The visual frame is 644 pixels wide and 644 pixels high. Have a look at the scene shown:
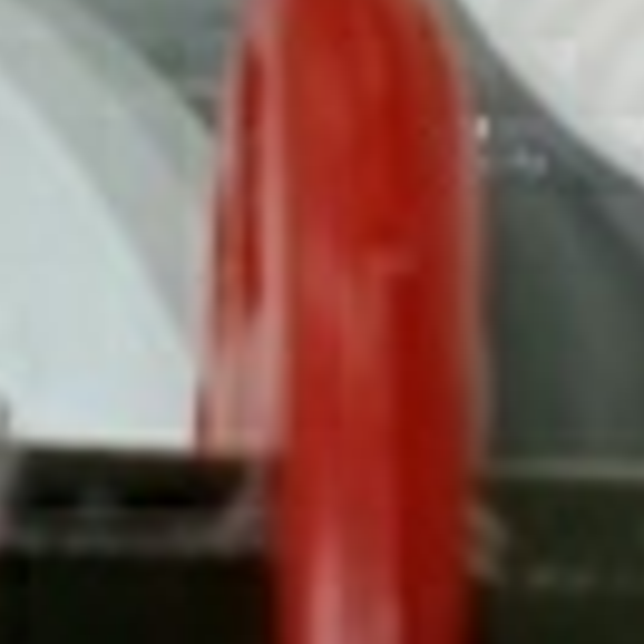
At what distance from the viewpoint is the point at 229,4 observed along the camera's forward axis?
0.934ft

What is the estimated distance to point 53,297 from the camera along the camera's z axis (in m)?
0.18

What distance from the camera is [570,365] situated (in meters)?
0.23

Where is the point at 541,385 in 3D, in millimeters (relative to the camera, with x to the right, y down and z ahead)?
(35, 10, 235)

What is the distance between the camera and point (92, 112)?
6.69 inches

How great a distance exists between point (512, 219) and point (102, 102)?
88 millimetres

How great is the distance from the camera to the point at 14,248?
18.7 cm

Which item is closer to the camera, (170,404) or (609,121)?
(170,404)

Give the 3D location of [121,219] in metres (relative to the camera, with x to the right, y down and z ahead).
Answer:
(-0.022, -0.011, 0.160)

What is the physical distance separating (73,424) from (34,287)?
0.02 metres

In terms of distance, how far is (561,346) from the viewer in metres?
0.23

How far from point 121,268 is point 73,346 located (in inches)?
0.89

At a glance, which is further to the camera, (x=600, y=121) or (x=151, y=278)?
(x=600, y=121)

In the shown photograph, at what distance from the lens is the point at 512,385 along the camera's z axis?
23.8 centimetres

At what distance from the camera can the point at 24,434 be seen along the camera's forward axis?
191 millimetres

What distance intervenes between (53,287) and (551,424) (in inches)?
3.54

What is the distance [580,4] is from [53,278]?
0.08 meters

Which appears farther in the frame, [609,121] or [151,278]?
[609,121]

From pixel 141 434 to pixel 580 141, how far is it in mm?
95

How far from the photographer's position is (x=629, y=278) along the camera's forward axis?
223mm

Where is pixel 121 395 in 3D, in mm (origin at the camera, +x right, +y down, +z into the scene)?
(-23, 8, 170)
